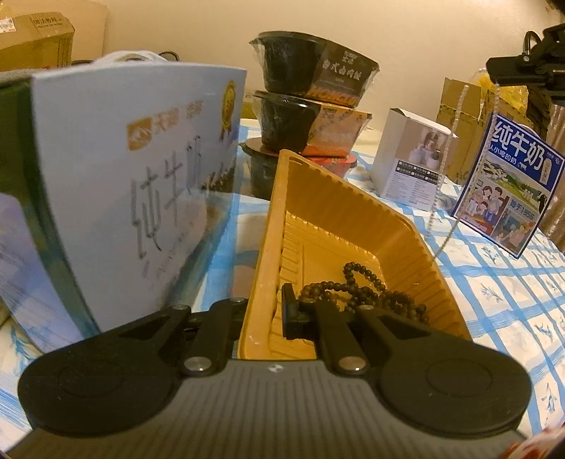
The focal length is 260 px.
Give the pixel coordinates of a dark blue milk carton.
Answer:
(508, 183)

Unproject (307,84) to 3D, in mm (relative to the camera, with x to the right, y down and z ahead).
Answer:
(44, -188, 319)

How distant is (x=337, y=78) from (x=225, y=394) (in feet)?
1.27

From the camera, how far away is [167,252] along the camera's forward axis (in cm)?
15.1

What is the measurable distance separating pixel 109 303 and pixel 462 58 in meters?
1.74

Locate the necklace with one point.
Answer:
(441, 169)

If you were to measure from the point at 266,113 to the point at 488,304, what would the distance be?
1.481ft

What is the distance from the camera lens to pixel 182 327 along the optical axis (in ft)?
0.26

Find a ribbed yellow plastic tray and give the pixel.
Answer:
[353,211]

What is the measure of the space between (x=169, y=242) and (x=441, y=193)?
747 millimetres

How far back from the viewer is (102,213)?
0.261 feet

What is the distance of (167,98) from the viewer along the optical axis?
108mm

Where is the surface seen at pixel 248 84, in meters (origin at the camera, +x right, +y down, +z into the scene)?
(-0.121, -0.656, 1.111)

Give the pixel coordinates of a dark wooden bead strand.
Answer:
(367, 289)

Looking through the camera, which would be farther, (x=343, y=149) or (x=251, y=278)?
(x=343, y=149)

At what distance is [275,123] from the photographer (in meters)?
0.36

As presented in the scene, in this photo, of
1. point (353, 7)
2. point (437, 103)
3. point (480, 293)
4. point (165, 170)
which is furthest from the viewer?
point (437, 103)

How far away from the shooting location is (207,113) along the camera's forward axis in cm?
17.3

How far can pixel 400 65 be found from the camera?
41.53 inches

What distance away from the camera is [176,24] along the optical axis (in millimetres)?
894

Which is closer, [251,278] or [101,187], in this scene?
[101,187]

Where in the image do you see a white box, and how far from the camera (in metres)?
[409,159], 0.480 metres

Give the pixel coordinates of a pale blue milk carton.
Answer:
(124,183)
